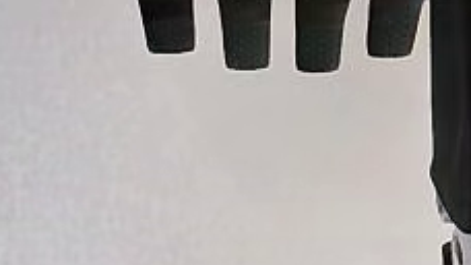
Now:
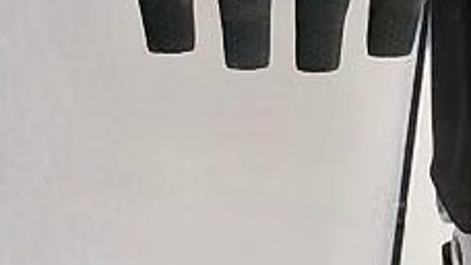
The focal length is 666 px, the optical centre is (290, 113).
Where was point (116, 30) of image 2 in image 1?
[261, 118]
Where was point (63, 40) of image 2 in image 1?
[219, 140]
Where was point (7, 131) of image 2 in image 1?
[189, 234]
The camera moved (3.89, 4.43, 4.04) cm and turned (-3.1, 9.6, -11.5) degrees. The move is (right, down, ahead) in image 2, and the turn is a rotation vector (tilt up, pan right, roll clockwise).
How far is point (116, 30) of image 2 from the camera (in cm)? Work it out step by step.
Match in image 1: (261, 118)
Lens distortion: small
With the camera's turn undone = (261, 118) rotated by (3.1, -9.6, 11.5) degrees = (151, 64)
Parallax in x = 151 - 116 = 35 px
Pixels from centre = 151 - 290 = -139 px
Depth = (focal length · move right - pixels from centre · move ahead) / parallax = (666 · 3.89 - (-139) · 4.04) / 35 = (2590.74 - (-561.56)) / 35 = 3152.3 / 35 = 90.1 cm
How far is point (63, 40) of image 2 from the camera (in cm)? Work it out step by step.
Match in image 1: (219, 140)
Lens distortion: small
With the camera's turn undone = (219, 140) rotated by (3.1, -9.6, 11.5) degrees = (103, 78)
Parallax in x = 103 - 63 = 40 px
Pixels from centre = 103 - 290 = -187 px
Depth = (focal length · move right - pixels from centre · move ahead) / parallax = (666 · 3.89 - (-187) · 4.04) / 40 = (2590.74 - (-755.48)) / 40 = 3346.22 / 40 = 83.7 cm
